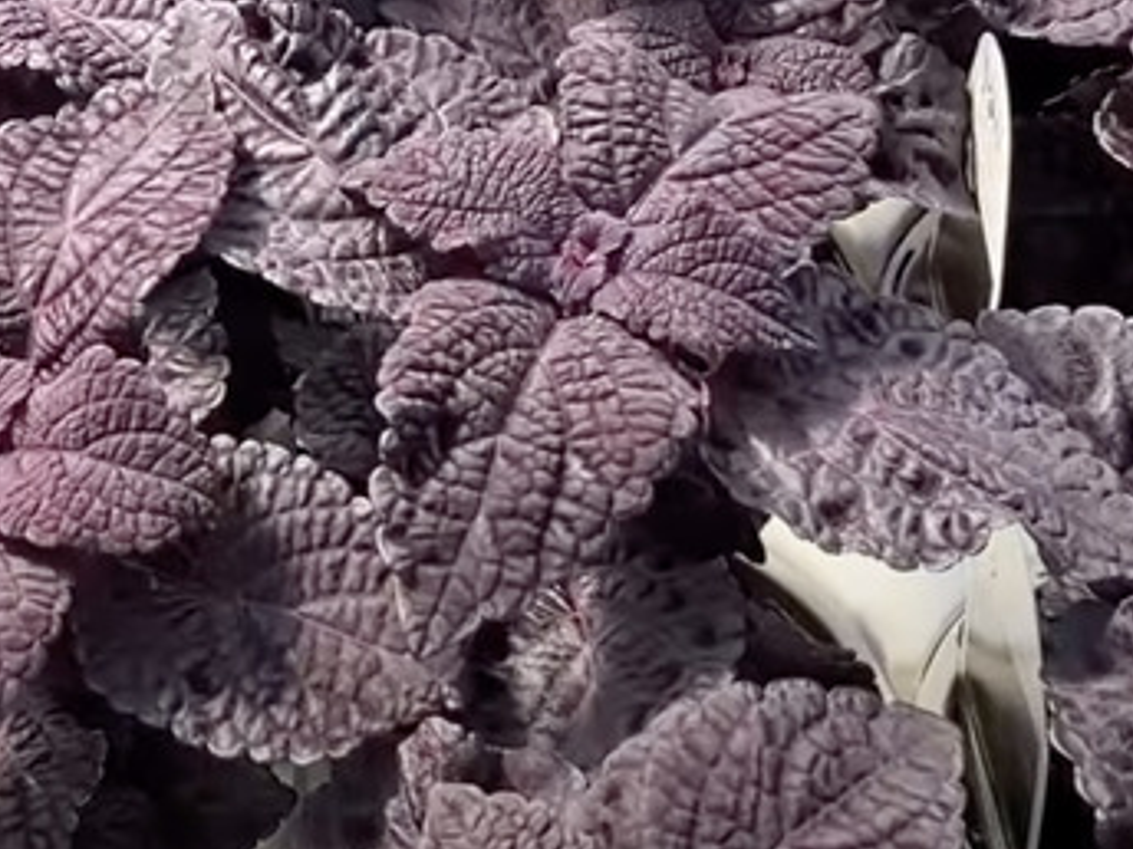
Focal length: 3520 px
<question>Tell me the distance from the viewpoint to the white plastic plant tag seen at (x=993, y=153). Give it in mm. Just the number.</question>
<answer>634</answer>
